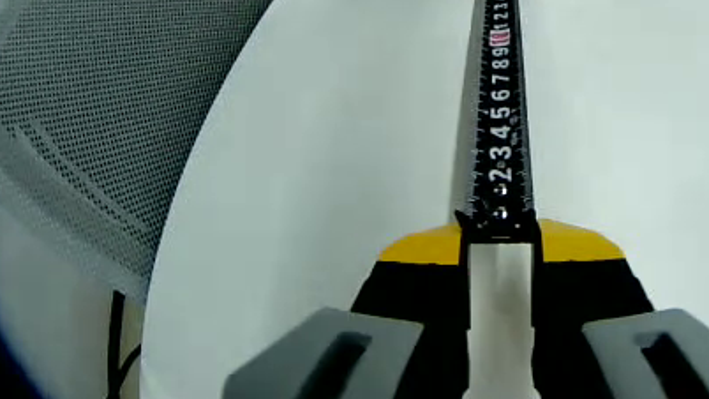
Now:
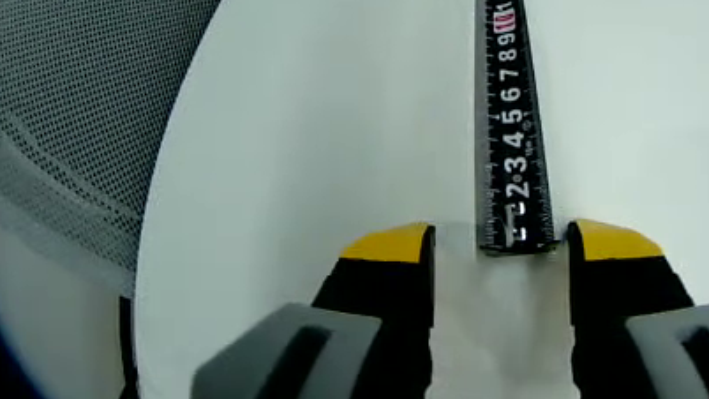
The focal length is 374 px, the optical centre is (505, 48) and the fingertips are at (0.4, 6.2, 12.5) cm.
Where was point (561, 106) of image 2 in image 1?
[556, 150]
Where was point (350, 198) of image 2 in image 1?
[365, 221]
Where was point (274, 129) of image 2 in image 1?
[296, 161]
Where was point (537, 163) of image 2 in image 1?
[522, 174]
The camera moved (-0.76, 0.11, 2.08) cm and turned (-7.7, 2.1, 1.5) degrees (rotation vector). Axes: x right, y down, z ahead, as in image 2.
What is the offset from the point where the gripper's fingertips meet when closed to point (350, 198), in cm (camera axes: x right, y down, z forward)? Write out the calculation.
Match in image 1: (365, 221)
Lens distortion: too large to triangulate
Depth: about 13.6 cm
Right of the camera: about -6.4 cm
Down from the camera: about 6.2 cm
Offset = (right, down, depth) - fingertips = (-6.4, 6.2, 13.6) - (0.4, 6.2, 12.5) = (-6.8, 0.0, 1.1) cm
Between the fingers? no
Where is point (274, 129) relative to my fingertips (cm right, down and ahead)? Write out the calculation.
Match in image 1: (296, 161)
Lens distortion: too large to triangulate
Depth: about 15.6 cm
Right of the camera: about -11.5 cm
Down from the camera: about 4.0 cm
Offset = (right, down, depth) - fingertips = (-11.5, 4.0, 15.6) - (0.4, 6.2, 12.5) = (-11.9, -2.2, 3.1) cm
Between the fingers? no
